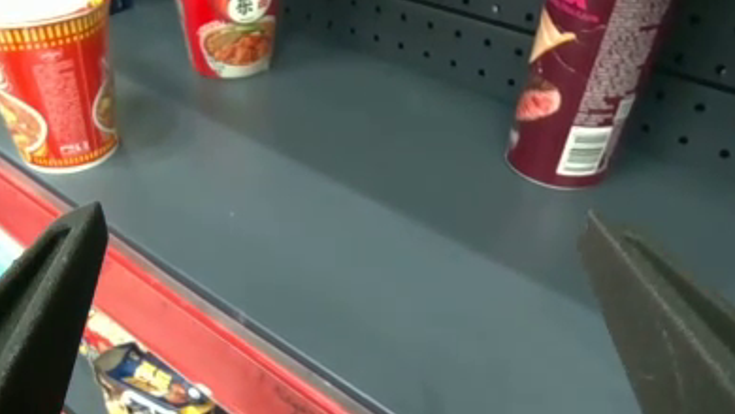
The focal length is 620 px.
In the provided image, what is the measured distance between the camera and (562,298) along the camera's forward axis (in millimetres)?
374

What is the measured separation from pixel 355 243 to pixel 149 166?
0.164 meters

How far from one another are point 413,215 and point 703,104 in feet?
0.786

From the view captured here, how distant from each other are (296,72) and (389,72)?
0.267 ft

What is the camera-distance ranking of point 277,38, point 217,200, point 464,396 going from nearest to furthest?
point 464,396 < point 217,200 < point 277,38

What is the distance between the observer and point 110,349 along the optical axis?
1.912 ft

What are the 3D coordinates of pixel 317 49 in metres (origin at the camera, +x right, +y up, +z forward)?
(-0.049, 0.145, 0.585)

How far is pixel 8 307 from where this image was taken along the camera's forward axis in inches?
3.59

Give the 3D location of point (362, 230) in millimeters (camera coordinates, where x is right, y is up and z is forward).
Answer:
(-5, -15, 406)

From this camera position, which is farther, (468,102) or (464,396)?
(468,102)

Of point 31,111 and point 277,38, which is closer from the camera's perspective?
point 31,111

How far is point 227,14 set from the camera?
510mm

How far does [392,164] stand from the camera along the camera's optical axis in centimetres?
46.2

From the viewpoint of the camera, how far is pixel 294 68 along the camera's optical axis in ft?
1.834

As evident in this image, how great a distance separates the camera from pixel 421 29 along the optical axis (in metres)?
0.574

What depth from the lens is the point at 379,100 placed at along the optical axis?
20.74 inches

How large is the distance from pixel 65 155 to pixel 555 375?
34.3cm

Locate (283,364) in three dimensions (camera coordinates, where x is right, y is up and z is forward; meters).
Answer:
(-0.045, -0.083, 0.323)

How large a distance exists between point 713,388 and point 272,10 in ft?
1.635

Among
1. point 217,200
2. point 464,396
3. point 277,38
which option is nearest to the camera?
point 464,396

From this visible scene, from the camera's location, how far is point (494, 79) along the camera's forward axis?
0.562 meters

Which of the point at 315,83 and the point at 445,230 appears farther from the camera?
the point at 315,83

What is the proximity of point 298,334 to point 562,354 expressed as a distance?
142 mm
